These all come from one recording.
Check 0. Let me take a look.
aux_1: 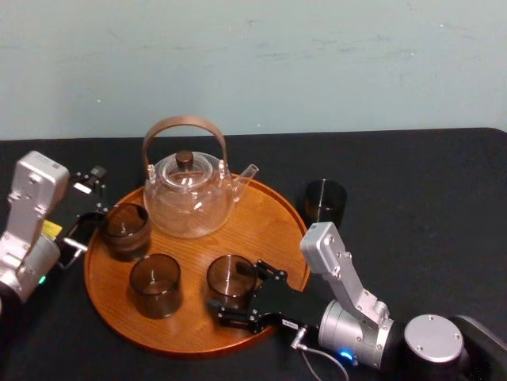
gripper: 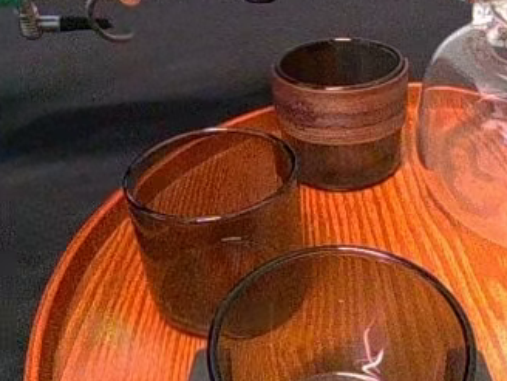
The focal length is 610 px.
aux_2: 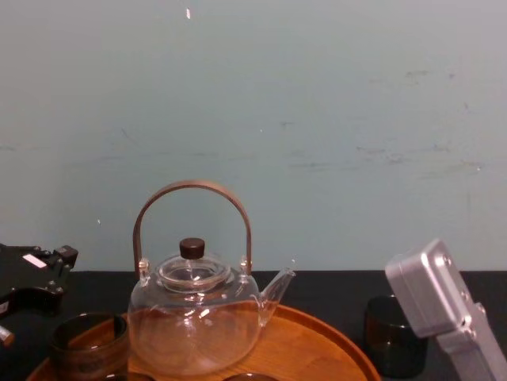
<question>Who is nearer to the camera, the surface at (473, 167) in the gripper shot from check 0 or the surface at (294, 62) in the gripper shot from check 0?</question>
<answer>surface at (473, 167) in the gripper shot from check 0</answer>
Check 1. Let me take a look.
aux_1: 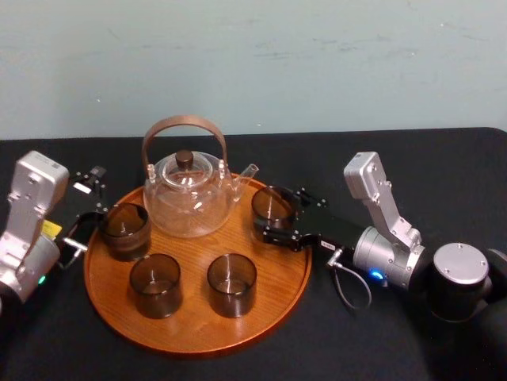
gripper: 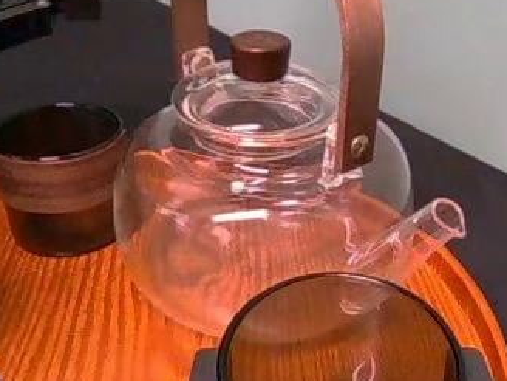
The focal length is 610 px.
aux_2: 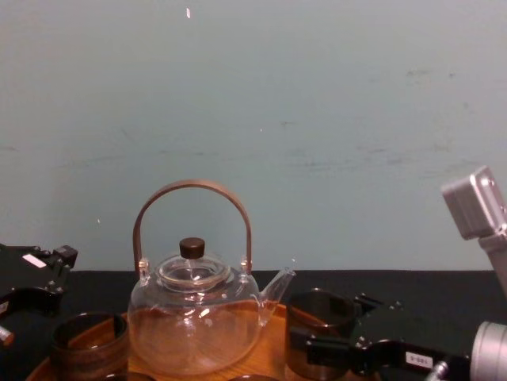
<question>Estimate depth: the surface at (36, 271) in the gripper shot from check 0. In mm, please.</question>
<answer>301</answer>
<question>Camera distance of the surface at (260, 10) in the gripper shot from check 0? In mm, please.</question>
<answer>603</answer>
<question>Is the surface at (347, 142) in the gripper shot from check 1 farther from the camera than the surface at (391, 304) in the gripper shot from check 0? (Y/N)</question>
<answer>Y</answer>
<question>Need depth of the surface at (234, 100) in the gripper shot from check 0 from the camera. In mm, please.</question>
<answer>437</answer>
